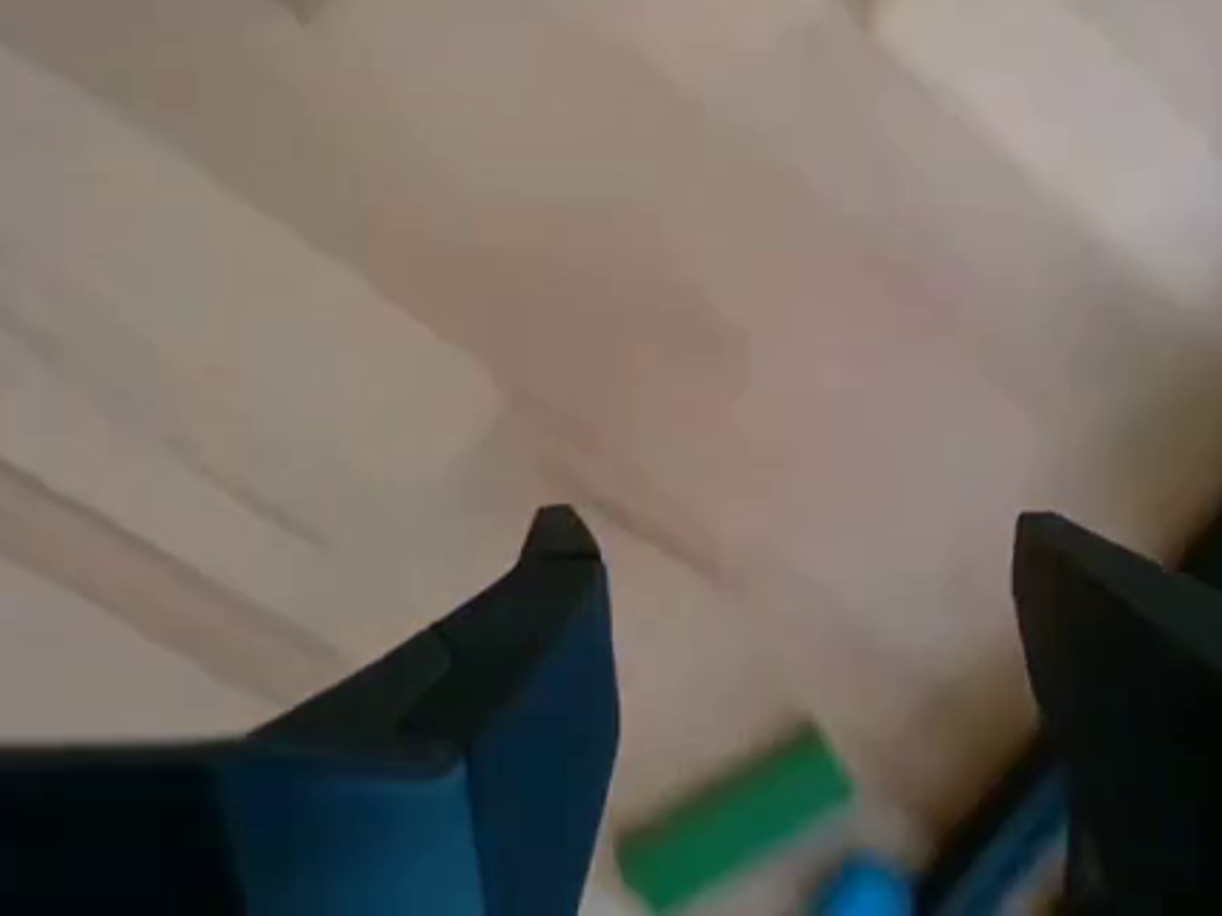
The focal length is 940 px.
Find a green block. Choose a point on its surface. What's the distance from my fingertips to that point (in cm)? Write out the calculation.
Where the fingertips would meet: at (838, 563), depth: about 10.9 cm
Green block: at (771, 800), depth: about 30.1 cm
Ahead = object depth - fingertip depth = 30.1 - 10.9 = 19.2 cm
Right of the fingertips: about -0.3 cm
Down from the fingertips: about 10.9 cm
Total distance = sqrt(ahead^2 + right^2 + down^2) = sqrt(19.2^2 + (-0.3)^2 + 10.9^2) = 22.1 cm
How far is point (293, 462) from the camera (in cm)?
27.0
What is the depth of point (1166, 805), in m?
0.077
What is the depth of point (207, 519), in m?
0.271
